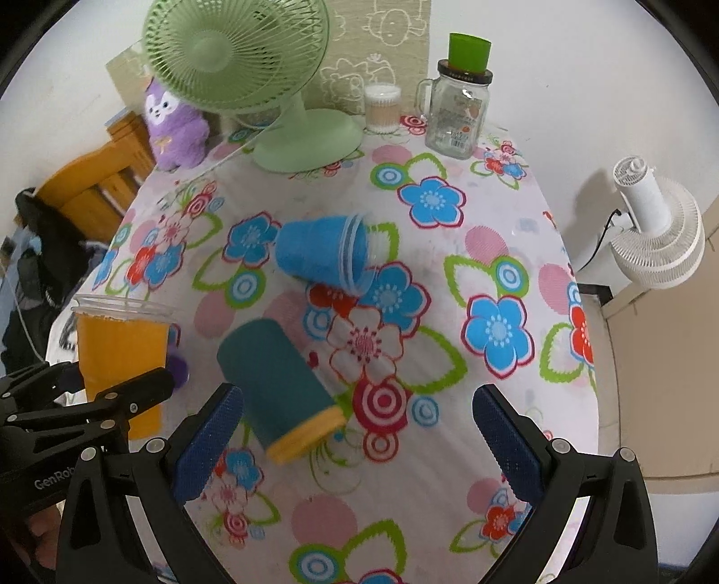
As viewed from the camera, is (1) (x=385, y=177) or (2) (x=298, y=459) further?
(1) (x=385, y=177)

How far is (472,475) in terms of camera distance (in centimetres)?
19.3

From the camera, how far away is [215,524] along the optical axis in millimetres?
181

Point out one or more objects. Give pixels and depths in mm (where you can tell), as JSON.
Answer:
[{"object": "purple plush toy", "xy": [175, 126], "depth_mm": 315}, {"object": "small cotton-swab container", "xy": [382, 110], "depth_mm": 341}, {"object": "flowered tablecloth", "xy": [494, 279], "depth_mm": 265}, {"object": "green cap", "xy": [469, 54]}, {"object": "white fan", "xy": [656, 234]}, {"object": "green desk fan", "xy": [270, 90], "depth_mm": 215}]

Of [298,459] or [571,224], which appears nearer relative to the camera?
[298,459]

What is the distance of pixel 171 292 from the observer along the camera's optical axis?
287 mm

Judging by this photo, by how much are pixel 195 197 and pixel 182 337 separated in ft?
0.762

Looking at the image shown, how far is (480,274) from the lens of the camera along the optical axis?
0.881 ft

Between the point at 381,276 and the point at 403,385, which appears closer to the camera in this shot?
the point at 403,385

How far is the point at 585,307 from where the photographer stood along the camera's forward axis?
982 mm

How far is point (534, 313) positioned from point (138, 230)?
57.6 cm

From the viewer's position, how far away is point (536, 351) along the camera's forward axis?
23.1cm

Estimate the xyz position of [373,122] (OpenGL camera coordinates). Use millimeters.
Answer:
(26, 293, -369)

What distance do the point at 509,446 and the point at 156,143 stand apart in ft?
1.942

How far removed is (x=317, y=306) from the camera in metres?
0.265

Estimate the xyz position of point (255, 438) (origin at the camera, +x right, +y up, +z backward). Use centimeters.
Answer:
(-9.2, -11.8, -21.8)

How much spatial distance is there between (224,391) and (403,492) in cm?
17.9

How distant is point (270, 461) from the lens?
0.209 metres
